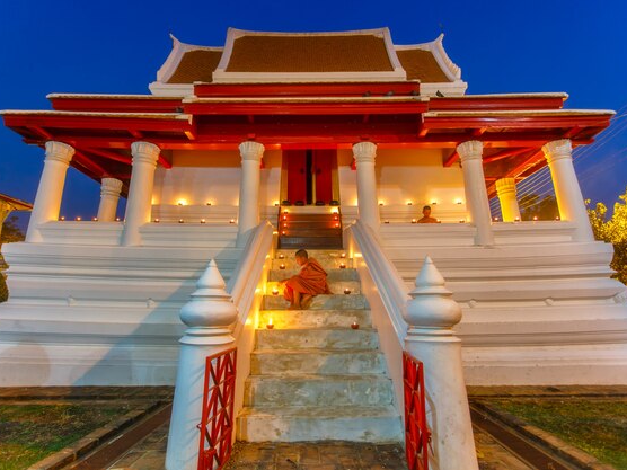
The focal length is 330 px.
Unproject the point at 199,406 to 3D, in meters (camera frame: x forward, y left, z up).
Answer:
(2.17, 0.75, -1.13)

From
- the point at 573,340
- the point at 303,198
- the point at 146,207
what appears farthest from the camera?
the point at 303,198

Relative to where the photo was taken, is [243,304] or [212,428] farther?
[243,304]

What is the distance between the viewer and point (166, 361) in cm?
439

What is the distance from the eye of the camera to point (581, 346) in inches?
177

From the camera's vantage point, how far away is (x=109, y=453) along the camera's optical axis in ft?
8.15

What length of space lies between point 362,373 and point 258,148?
14.7 ft

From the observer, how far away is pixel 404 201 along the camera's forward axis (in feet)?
27.0

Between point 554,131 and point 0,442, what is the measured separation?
27.9 ft

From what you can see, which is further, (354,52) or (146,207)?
(354,52)

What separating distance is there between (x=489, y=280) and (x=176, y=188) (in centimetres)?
718

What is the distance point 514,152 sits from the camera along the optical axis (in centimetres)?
683

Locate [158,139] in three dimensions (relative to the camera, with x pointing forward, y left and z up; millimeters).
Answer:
(6190, 2893, 1792)

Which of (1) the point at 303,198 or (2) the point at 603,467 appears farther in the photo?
(1) the point at 303,198

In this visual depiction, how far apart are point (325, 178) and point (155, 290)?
5331mm

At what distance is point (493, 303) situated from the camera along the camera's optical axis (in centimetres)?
500

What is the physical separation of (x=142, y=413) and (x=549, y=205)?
33514 millimetres

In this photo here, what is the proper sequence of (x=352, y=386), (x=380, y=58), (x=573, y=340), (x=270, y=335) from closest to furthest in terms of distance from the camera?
(x=352, y=386) < (x=270, y=335) < (x=573, y=340) < (x=380, y=58)

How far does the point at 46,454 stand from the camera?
96.8 inches

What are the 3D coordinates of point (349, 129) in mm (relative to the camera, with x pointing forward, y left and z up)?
(6303, -684, 2035)

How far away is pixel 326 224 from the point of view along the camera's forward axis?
7602 mm

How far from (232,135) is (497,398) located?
581 centimetres

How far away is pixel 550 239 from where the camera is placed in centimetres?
565
